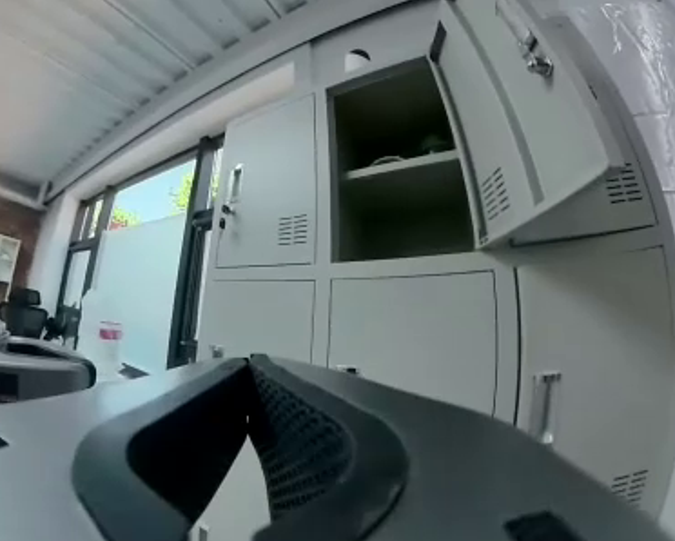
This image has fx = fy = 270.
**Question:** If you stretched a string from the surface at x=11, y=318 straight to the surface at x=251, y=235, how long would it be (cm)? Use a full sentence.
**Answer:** A straight line from the surface at x=11, y=318 to the surface at x=251, y=235 would be 318.4 cm long.

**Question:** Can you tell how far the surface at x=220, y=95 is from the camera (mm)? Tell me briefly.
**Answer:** The surface at x=220, y=95 sits 1412 mm from the camera.

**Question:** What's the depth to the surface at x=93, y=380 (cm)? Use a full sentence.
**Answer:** The surface at x=93, y=380 has a depth from the camera of 16.5 cm.

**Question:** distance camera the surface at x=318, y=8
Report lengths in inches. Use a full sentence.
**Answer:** The distance from the camera to the surface at x=318, y=8 is 43.0 in.

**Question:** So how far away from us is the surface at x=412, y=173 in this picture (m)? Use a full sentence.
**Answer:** Relative to the camera, the surface at x=412, y=173 sits at a depth of 0.568 m.

